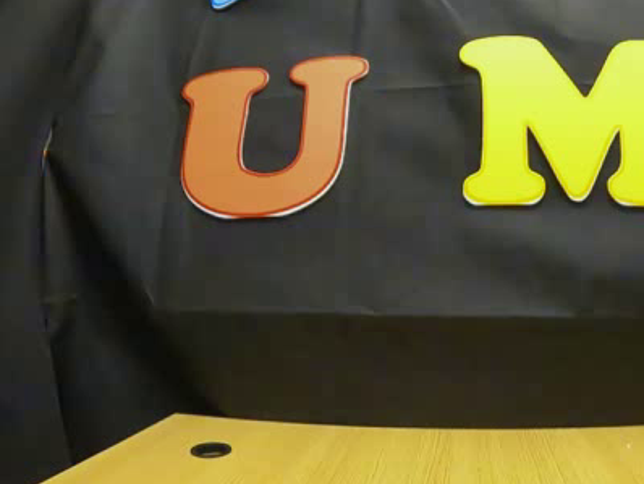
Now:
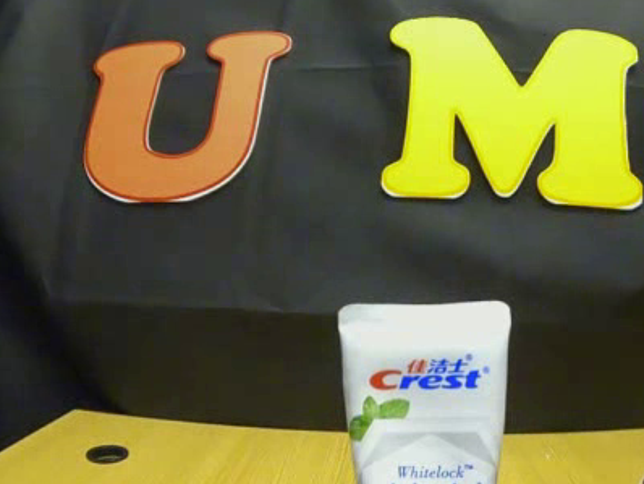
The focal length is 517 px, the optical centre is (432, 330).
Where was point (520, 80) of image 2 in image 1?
[583, 91]
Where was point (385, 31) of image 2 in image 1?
[454, 51]
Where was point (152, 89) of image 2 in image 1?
[241, 113]
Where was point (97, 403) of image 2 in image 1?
[200, 406]
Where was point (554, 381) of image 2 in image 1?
[634, 374]
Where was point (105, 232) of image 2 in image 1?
[206, 246]
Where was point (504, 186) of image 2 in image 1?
[577, 192]
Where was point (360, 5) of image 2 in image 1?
[426, 26]
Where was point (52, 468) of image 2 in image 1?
[155, 464]
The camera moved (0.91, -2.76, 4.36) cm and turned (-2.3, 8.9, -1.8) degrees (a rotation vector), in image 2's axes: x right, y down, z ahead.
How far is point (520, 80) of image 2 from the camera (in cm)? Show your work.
Match in image 1: (583, 91)
Lens distortion: too large to triangulate
Depth: about 60.6 cm
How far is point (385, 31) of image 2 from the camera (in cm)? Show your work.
Match in image 1: (454, 51)
Lens distortion: too large to triangulate
Depth: about 58.7 cm
